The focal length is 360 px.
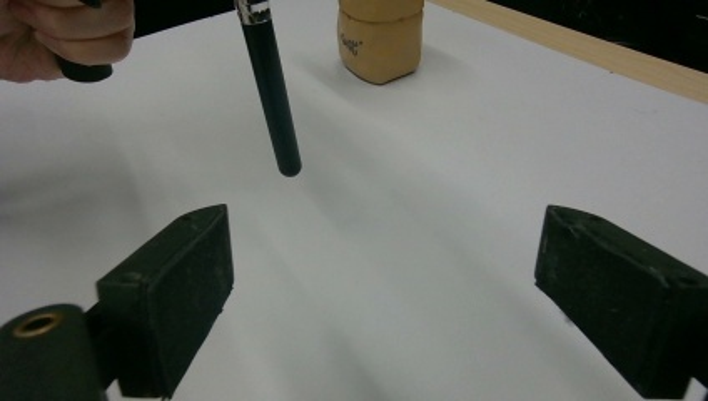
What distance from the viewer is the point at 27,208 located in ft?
0.844

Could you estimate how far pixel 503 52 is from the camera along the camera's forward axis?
361 mm

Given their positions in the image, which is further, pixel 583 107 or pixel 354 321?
pixel 583 107

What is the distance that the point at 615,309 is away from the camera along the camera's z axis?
7.5 centimetres

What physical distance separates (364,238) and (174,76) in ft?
0.958

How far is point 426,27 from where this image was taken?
0.413 m

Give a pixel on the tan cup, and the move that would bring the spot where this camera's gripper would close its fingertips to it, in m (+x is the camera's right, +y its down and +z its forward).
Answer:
(379,39), offset (0.013, -0.141, 0.191)

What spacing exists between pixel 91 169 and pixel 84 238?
2.94 inches

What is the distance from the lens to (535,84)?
31.9cm

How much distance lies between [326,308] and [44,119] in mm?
338

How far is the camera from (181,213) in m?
0.243

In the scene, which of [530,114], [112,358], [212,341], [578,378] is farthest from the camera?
[530,114]

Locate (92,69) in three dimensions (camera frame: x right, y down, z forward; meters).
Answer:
(-0.145, -0.073, 0.200)

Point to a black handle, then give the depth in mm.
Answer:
[273, 92], 151 mm

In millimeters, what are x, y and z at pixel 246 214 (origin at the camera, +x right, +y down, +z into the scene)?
(-70, 10, 238)

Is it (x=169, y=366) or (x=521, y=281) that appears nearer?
(x=169, y=366)

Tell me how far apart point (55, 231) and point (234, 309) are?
0.148 m

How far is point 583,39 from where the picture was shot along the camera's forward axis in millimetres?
413

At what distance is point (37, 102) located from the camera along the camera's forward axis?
0.360 metres
